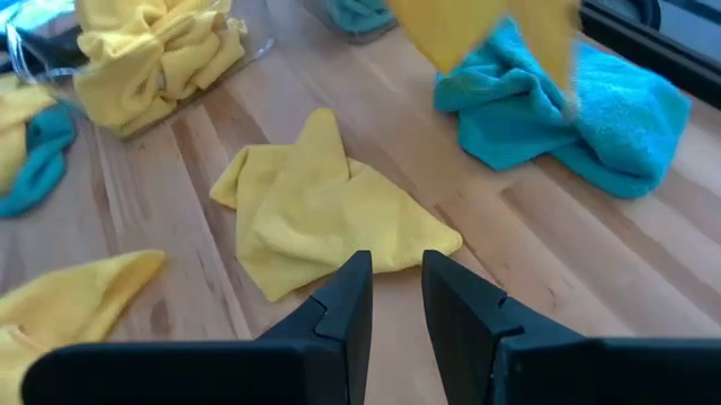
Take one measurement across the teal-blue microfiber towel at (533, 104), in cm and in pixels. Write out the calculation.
Real size ~ 18.7 cm
Endpoints: (445, 75), (674, 150)
Apparent size = sqrt((674 - 445)**2 + (150 - 75)**2) = 241 px
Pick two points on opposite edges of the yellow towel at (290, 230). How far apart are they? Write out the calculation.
Real size ~ 13.9 cm
Endpoints: (237, 258), (387, 180)
Apparent size = sqrt((387 - 237)**2 + (258 - 180)**2) = 169 px
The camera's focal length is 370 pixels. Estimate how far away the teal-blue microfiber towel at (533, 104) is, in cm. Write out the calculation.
Depth = focal length * real size / apparent size = 370 * 18.7 / 241 = 28.7 cm
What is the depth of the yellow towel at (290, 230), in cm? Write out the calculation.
Depth = focal length * real size / apparent size = 370 * 13.9 / 169 = 30.4 cm
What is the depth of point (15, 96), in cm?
42.7
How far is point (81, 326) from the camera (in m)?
0.309
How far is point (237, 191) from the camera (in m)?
0.342
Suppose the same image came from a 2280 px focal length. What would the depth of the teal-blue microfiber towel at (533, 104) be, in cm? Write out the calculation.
Depth = focal length * real size / apparent size = 2280 * 18.7 / 241 = 176.9 cm
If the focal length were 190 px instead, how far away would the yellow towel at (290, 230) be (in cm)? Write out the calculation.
Depth = focal length * real size / apparent size = 190 * 13.9 / 169 = 15.6 cm
